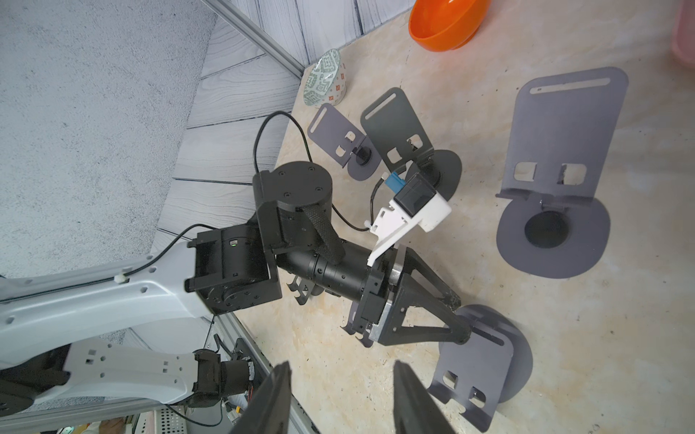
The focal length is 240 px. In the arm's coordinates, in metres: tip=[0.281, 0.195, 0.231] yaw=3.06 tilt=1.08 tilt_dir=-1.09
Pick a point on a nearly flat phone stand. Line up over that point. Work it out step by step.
Nearly flat phone stand: at (485, 361)
Going straight down, the gripper lands at: (495, 350)
Error right in the image ≈ -0.010 m
Error up in the image ≈ -0.009 m
Image right, in the arm's axes = (cos(yaw), sin(yaw)) = (cos(3.06), sin(3.06)) = (-0.997, 0.082)
Image up, in the arm's axes = (-sin(yaw), cos(yaw)) = (-0.082, -0.997)
Move = error right · image right + error up · image up = -0.010 · (-0.997, 0.082) + (-0.009) · (-0.082, -0.997) = (0.011, 0.008) m
Goal = tip + move = (0.281, 0.195) + (0.011, 0.008) = (0.292, 0.203) m
Length of the move = √(0.011² + 0.008²) = 0.014 m
Lined up before the move (within 0.02 m)? 0.014 < 0.02, so yes
